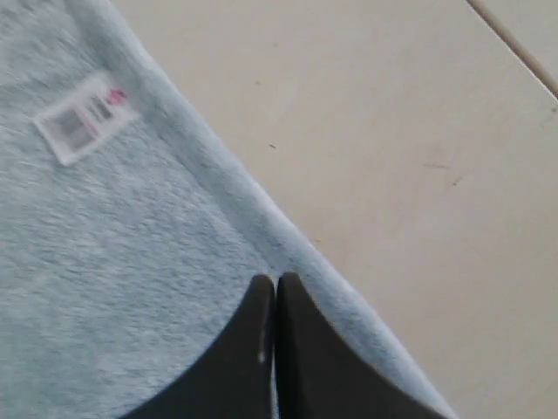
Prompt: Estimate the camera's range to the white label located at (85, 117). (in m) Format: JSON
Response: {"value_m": 0.248}

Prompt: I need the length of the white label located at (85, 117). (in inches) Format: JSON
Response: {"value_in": 2.1}

